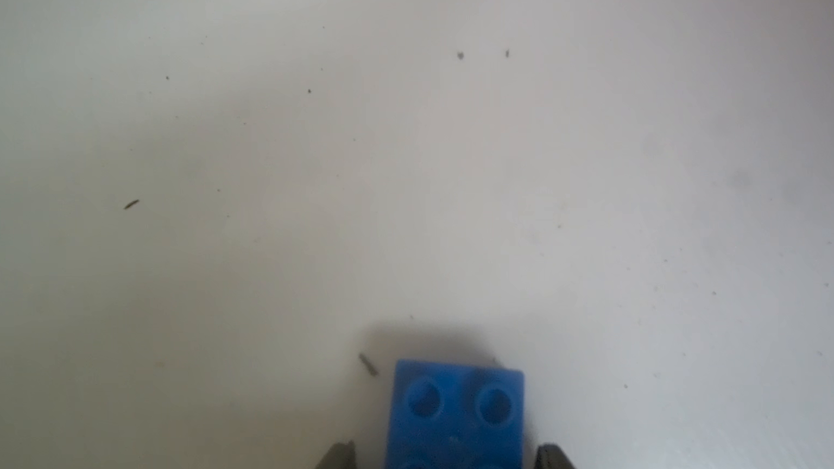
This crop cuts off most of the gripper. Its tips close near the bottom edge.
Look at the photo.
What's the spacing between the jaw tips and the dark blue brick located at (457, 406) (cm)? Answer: 2.0
